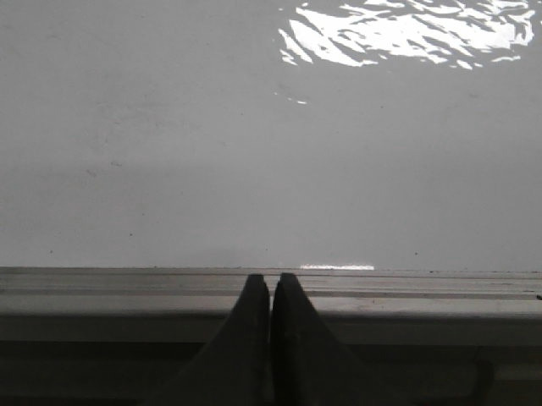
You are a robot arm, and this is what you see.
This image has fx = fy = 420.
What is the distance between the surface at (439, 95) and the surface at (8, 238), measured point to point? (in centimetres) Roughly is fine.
20 cm
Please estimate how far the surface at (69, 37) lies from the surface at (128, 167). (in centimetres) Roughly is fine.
7 cm
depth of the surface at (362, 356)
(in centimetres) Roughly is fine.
18 cm
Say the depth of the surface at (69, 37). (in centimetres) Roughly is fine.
20 cm
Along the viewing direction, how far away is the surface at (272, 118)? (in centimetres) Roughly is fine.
19 cm
